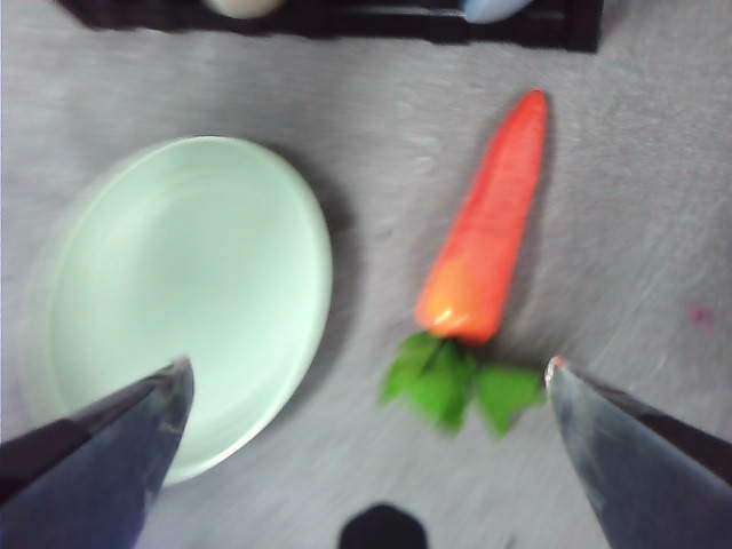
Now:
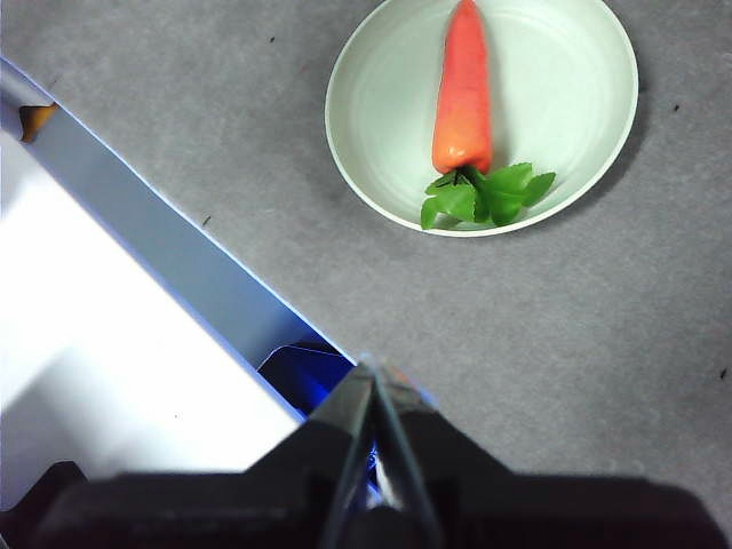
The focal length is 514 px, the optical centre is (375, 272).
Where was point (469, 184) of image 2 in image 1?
hidden
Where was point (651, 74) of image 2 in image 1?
[352, 206]
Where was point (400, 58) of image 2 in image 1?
[118, 263]
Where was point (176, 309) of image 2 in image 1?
out of view
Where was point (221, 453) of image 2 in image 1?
out of view
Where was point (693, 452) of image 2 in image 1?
out of view
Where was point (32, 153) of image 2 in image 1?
out of view
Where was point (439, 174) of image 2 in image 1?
hidden
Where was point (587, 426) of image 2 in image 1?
out of view
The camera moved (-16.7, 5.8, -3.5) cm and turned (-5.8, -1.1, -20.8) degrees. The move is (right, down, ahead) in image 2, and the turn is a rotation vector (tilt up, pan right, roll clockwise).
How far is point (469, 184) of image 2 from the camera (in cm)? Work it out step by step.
In image 1: hidden, so can't triangulate
Depth: about 30.8 cm
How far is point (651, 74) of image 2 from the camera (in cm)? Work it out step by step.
In image 1: (352, 206)
Lens distortion: small
Without the rotation = (352, 206) rotated by (5.8, 1.1, 20.8) degrees = (396, 151)
Disparity in x = 396 - 651 = -255 px
Pixels from centre = 396 - 375 = 21 px
Depth = (focal length * move right - pixels from centre * move ahead) / disparity = (514 * (-16.7) - 21 * (-3.5)) / (-255) = (-8583.8 - (-73.5)) / (-255) = -8510.3 / (-255) = 33.4 cm
